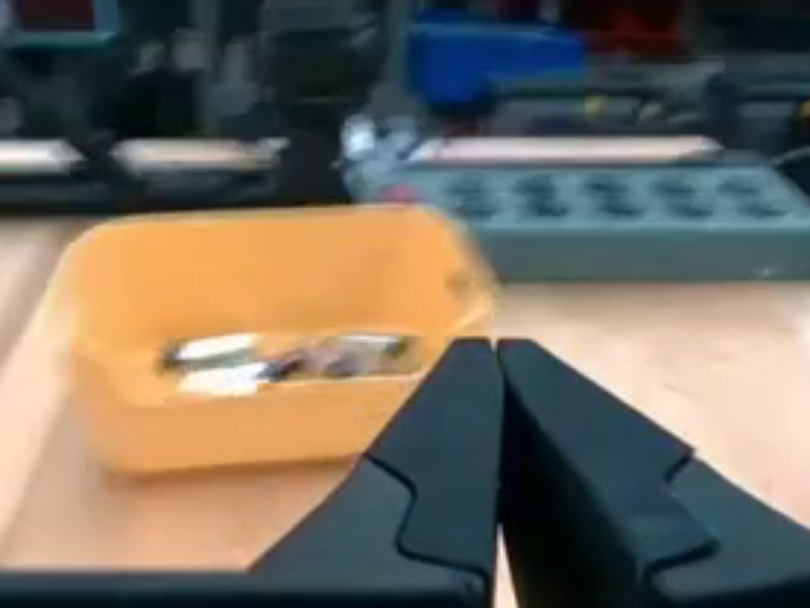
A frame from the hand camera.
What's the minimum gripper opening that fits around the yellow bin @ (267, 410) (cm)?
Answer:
Roughly 19.9 centimeters.
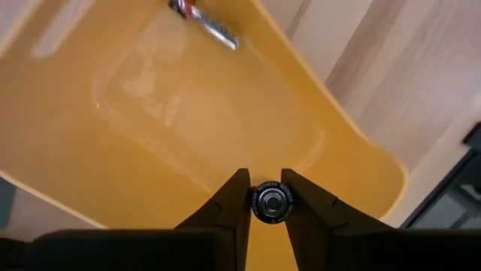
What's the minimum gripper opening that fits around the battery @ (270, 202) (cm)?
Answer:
Roughly 1.4 centimeters.
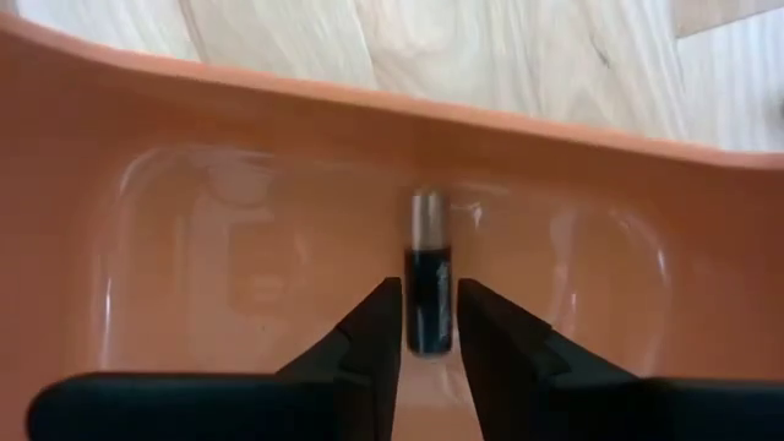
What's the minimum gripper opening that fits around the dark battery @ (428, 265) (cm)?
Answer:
Roughly 1.3 centimeters.
